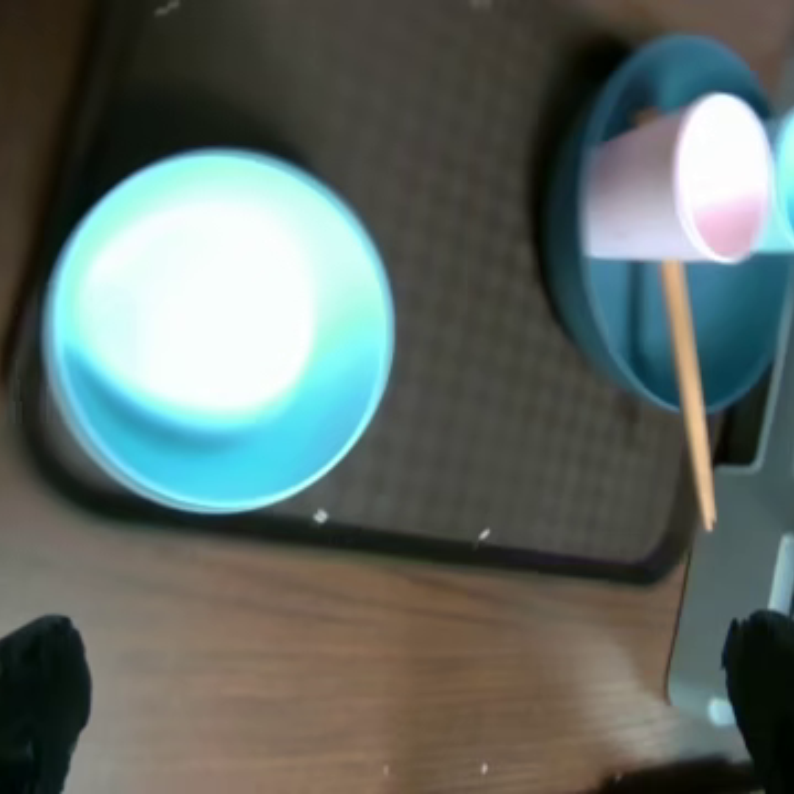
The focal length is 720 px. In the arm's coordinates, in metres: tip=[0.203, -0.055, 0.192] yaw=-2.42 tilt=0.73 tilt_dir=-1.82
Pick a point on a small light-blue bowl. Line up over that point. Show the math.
Small light-blue bowl: pixel (256, 265)
Going straight down, the gripper lands at: (70, 458)
Gap right in the image ~ 0.068 m
Gap up in the image ~ 0.072 m
Image right, in the arm's axes = (cos(yaw), sin(yaw)) = (cos(-2.42), sin(-2.42)) = (-0.751, -0.661)
Image up, in the arm's axes = (-sin(yaw), cos(yaw)) = (0.661, -0.751)
Move = gap right * image right + gap up * image up = 0.068 * (-0.751, -0.661) + 0.072 * (0.661, -0.751) = (-0.003, -0.099) m
Goal = tip + move = (0.203, -0.055) + (-0.003, -0.099) = (0.200, -0.154) m
Length of the move = sqrt((-0.003)**2 + (-0.099)**2) = 0.099 m
Lined up before moving (within 0.02 m)? 0.099 >= 0.02, so no
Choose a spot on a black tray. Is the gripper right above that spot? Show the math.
Black tray: pixel (512, 466)
Going straight down, the gripper lands at: (70, 458)
Gap right in the image ~ 0.218 m
Gap up in the image ~ -0.021 m
Image right, in the arm's axes = (cos(yaw), sin(yaw)) = (cos(-2.42), sin(-2.42)) = (-0.751, -0.661)
Image up, in the arm's axes = (-sin(yaw), cos(yaw)) = (0.661, -0.751)
Move = gap right * image right + gap up * image up = 0.218 * (-0.751, -0.661) + (-0.021) * (0.661, -0.751) = (-0.178, -0.128) m
Goal = tip + move = (0.203, -0.055) + (-0.178, -0.128) = (0.025, -0.183) m
Length of the move = sqrt((-0.178)**2 + (-0.128)**2) = 0.219 m
Lined up (within 0.02 m)? 0.219 >= 0.02, so no
